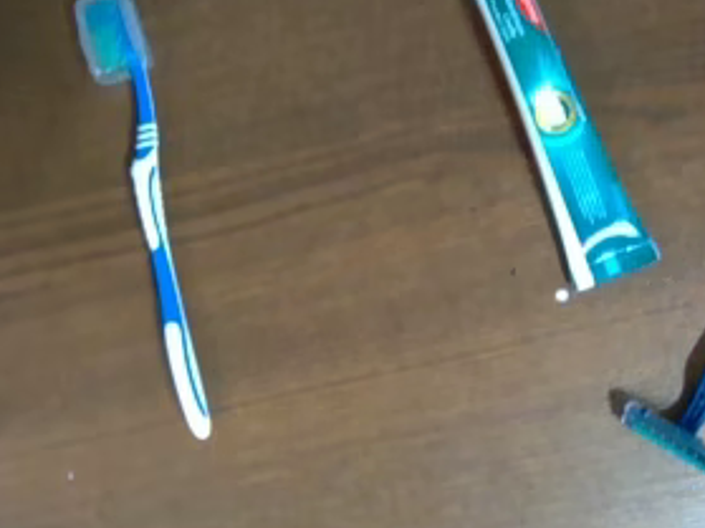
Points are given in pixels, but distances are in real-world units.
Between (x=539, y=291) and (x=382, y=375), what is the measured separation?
0.239 ft

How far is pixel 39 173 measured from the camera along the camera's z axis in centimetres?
35.3

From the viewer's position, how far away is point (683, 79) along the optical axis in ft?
1.09

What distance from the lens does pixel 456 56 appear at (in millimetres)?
340

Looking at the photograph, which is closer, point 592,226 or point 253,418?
point 592,226

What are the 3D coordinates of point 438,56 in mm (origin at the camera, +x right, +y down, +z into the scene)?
(36, -85, 341)

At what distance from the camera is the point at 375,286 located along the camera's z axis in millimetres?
341

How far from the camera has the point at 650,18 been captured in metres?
0.34

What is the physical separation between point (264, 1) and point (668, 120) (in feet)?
0.57

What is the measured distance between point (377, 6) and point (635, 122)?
11.6 centimetres

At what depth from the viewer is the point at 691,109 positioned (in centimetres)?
33.3

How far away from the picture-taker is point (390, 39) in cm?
34.3

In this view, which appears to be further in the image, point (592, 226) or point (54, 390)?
point (54, 390)

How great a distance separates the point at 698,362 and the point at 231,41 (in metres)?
0.23

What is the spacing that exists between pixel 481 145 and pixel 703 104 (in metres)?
0.09

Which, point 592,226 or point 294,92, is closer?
point 592,226

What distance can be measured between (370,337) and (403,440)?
0.04 meters

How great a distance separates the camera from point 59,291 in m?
0.35

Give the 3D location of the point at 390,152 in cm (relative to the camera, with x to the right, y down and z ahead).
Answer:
(1.6, -4.6, 34.2)

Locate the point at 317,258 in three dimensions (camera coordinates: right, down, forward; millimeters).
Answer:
(-15, -2, 343)

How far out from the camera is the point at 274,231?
34.5 cm
